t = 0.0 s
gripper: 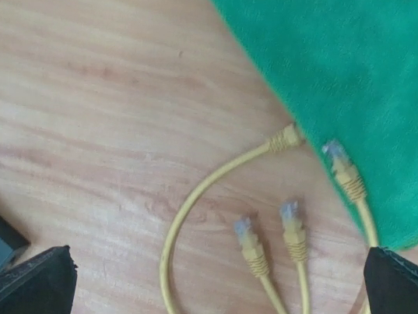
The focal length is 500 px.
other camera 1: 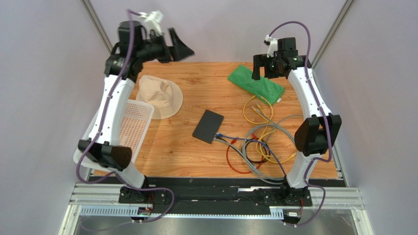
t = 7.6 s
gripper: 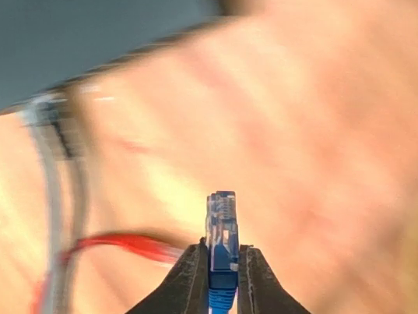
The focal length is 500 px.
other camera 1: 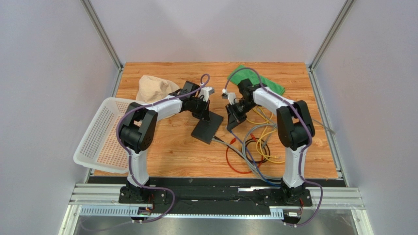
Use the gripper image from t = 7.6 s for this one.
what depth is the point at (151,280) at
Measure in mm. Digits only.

290

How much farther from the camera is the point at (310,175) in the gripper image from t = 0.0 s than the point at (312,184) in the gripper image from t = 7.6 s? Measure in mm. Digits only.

123

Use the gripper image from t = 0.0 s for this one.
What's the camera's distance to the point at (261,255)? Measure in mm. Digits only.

351

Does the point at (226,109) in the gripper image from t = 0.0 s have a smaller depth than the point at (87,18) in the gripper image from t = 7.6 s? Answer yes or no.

no

